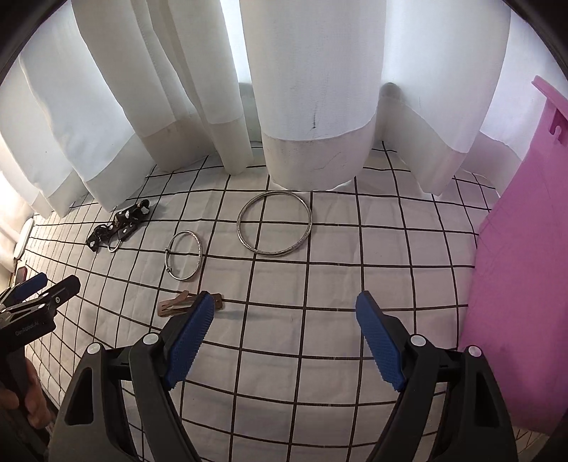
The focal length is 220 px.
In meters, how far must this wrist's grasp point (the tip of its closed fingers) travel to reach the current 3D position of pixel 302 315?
0.043

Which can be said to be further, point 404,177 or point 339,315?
point 404,177

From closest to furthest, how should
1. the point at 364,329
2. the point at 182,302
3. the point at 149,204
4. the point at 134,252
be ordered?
the point at 364,329
the point at 182,302
the point at 134,252
the point at 149,204

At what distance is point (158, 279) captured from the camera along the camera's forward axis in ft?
0.624

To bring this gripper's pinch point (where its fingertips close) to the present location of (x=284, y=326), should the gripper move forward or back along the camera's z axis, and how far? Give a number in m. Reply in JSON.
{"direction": "forward", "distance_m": 0.033}

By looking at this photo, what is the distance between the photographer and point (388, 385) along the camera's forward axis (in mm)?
130

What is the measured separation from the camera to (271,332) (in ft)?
0.529

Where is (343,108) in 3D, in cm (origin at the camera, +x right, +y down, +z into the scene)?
(4.2, -9.8, 13.5)

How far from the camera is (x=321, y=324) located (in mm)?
160

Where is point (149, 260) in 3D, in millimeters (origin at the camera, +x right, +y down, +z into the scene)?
(-146, 19, 202)

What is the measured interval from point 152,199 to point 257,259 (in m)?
0.171

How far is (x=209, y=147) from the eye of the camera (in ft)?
0.835

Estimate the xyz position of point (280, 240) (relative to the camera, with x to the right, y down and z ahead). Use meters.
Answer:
(-0.005, -0.002, 0.197)

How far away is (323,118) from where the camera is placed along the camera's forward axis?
0.457 ft

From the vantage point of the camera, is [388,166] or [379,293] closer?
[379,293]

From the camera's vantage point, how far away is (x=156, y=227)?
0.722 ft

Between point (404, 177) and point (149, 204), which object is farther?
point (149, 204)

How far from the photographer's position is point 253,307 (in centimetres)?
17.2

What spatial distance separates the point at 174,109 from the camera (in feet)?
0.623

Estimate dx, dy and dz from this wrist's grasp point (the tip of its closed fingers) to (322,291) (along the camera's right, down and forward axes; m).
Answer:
(0.028, 0.002, 0.043)

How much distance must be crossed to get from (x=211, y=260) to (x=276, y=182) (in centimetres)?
10.2

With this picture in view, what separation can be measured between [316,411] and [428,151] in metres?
0.254

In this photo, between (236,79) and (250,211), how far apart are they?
130 mm

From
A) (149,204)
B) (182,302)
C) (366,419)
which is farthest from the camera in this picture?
(149,204)

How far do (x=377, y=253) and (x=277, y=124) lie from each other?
13.5 cm

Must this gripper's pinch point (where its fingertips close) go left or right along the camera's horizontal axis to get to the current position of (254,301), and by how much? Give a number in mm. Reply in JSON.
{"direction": "left", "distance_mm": 27}

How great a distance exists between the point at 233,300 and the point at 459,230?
0.236 metres
